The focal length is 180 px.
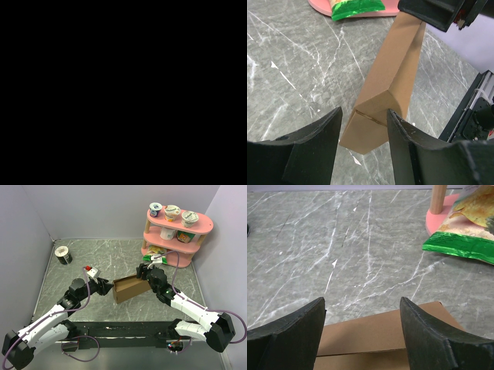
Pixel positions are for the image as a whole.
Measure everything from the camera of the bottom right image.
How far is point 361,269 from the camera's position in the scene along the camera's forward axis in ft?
1.434

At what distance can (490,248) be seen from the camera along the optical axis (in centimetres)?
31.5

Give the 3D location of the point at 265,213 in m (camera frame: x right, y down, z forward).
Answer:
(-0.365, -0.223, 0.621)

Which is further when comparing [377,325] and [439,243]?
[439,243]

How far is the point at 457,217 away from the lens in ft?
1.146

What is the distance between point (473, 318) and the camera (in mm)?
340

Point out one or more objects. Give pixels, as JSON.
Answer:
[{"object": "paper box", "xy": [378, 354]}]

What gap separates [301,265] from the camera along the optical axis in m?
0.477

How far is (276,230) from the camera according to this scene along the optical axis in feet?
1.855

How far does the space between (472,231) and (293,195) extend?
0.600 metres

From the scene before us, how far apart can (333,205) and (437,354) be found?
1.929 feet

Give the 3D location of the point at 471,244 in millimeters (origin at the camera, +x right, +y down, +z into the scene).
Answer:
(186, -60, 333)

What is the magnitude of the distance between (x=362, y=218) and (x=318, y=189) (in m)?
0.238

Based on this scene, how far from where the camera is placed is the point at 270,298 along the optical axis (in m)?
0.443

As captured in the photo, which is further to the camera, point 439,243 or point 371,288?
point 371,288

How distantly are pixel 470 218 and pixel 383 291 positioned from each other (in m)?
0.218

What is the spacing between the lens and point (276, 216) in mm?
602

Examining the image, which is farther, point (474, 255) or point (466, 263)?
point (466, 263)
